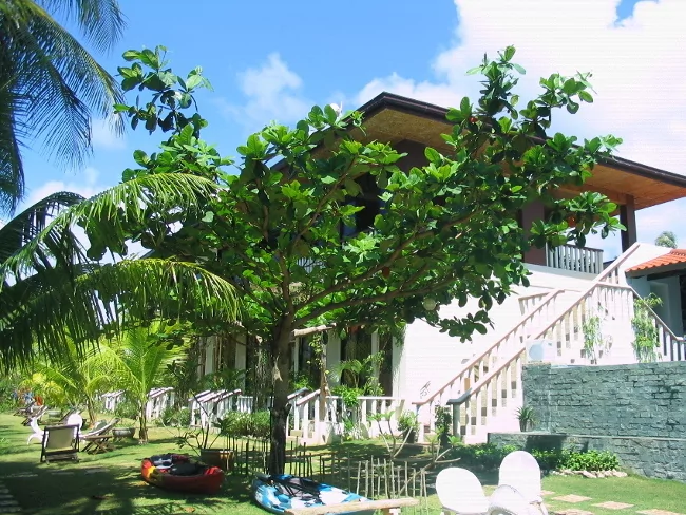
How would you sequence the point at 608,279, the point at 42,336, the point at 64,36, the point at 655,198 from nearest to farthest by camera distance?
the point at 42,336, the point at 64,36, the point at 608,279, the point at 655,198

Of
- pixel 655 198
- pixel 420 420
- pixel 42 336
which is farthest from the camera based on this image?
pixel 655 198

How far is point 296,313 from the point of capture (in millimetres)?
10180

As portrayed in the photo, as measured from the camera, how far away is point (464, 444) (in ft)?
39.7

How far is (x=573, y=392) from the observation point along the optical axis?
11.9 metres

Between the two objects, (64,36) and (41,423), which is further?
(41,423)

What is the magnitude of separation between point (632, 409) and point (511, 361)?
8.08 feet

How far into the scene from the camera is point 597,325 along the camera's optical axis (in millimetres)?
14102

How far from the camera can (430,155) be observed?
756cm

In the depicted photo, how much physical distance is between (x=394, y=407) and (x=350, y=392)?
111cm

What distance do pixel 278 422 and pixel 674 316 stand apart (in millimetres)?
14614

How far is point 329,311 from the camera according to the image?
1114cm

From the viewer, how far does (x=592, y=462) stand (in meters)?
10.2

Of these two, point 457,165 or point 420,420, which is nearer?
point 457,165

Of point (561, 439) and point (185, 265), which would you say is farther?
point (561, 439)

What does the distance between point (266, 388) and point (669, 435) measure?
6975mm

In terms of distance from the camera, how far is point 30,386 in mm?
26250

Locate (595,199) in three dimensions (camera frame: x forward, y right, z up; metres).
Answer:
(8.20, 3.08, 0.70)

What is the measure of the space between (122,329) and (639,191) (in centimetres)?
1796

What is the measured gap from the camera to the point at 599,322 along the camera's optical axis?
1419 cm

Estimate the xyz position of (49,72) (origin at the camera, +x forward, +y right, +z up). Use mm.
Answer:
(10453, -4565, 2877)

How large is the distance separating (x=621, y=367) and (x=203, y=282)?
24.0 ft

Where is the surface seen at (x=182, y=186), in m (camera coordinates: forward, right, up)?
(7.05, -1.69, 0.75)
